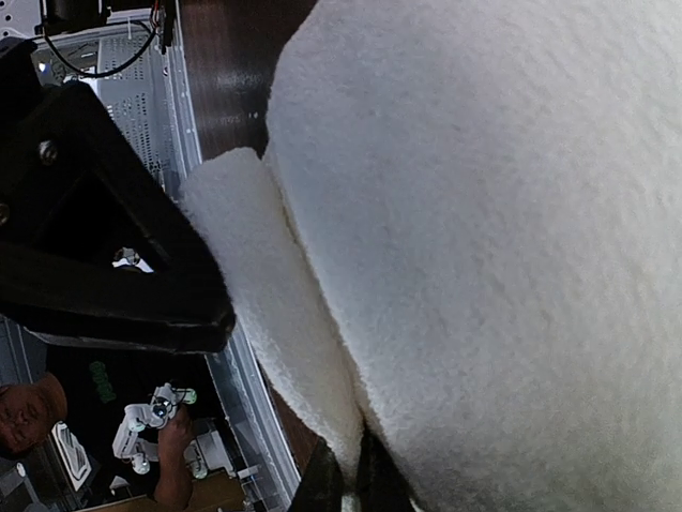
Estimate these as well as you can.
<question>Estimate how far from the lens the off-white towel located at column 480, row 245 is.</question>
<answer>Around 2.7 inches.</answer>
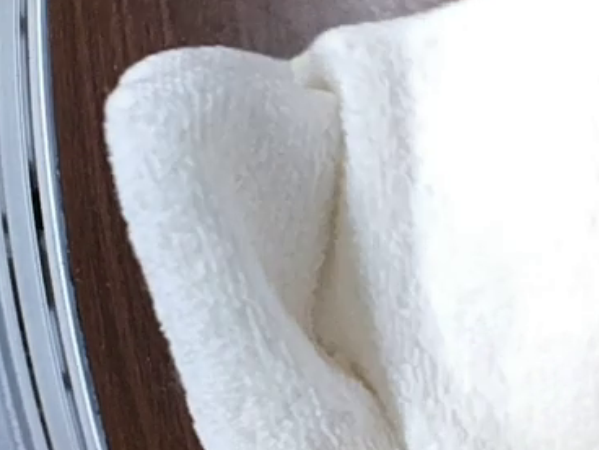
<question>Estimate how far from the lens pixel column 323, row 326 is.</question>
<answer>Around 3.7 inches.</answer>
